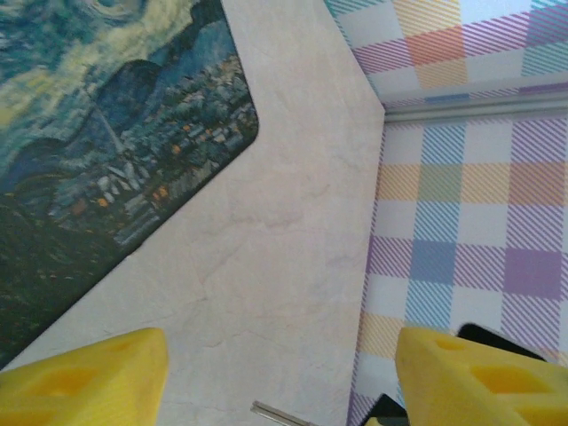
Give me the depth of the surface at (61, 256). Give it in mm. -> Roughly 133 mm from the viewpoint.
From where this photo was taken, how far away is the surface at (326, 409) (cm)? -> Estimated at 59.9 cm.
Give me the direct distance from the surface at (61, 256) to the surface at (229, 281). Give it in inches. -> That's roughly 9.1 in.
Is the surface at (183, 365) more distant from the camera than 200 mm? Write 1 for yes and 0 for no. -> 1
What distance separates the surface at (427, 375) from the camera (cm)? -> 7.6 cm.
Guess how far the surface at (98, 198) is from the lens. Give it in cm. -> Close to 14.5 cm.
